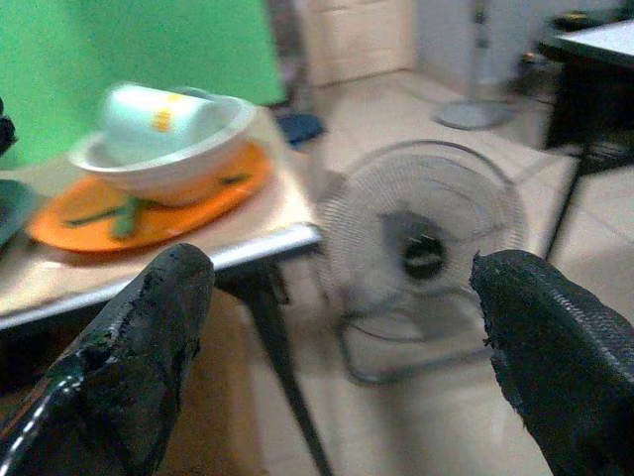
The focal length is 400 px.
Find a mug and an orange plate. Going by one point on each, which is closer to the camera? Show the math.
Mug: pixel (149, 123), depth ≈ 33.4 cm
Orange plate: pixel (89, 197), depth ≈ 41.1 cm
Depths: 33.4 < 41.1
Closer to the camera: mug
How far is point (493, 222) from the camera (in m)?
0.78
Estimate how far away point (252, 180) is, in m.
0.36
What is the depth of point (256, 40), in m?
0.54
